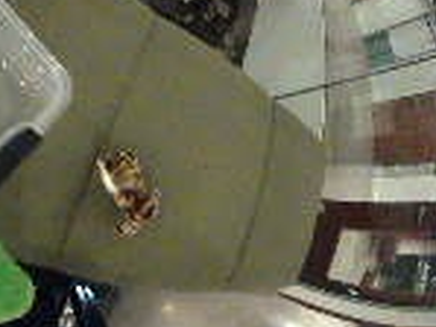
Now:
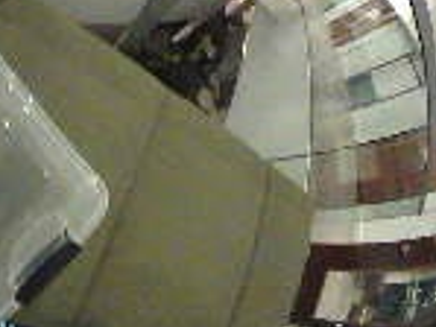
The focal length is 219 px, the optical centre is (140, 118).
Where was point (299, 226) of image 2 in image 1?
[311, 168]
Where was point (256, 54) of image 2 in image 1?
[269, 9]
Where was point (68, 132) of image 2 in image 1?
[52, 52]
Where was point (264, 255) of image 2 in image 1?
[273, 197]
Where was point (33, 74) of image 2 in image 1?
[18, 2]
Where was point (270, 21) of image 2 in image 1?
out of view
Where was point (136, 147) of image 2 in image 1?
[123, 67]
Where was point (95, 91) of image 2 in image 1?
[79, 14]
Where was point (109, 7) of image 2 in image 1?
out of view
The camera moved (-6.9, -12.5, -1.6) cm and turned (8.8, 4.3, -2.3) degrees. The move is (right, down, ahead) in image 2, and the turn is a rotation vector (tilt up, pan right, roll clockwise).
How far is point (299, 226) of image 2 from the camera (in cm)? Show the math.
In image 1: (311, 168)
Lens distortion: too large to triangulate
Depth ≈ 88.3 cm
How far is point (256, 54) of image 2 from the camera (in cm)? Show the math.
In image 1: (269, 9)
Lens distortion: too large to triangulate
Depth ≈ 446.6 cm
